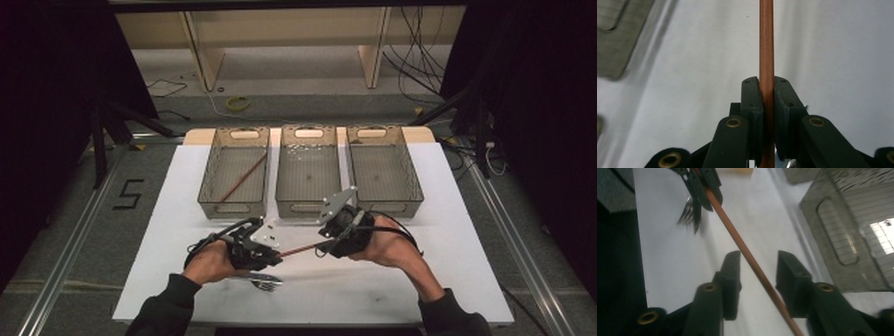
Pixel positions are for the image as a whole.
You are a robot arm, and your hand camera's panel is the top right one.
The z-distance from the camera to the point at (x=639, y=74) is 17.8 centimeters.
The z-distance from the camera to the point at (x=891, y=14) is 17.1 centimeters.
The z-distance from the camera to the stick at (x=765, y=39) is 9.4 centimeters.
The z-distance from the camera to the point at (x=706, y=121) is 16.3 centimeters.
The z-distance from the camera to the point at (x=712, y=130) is 16.1 centimeters.
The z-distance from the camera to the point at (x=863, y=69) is 16.1 centimeters.
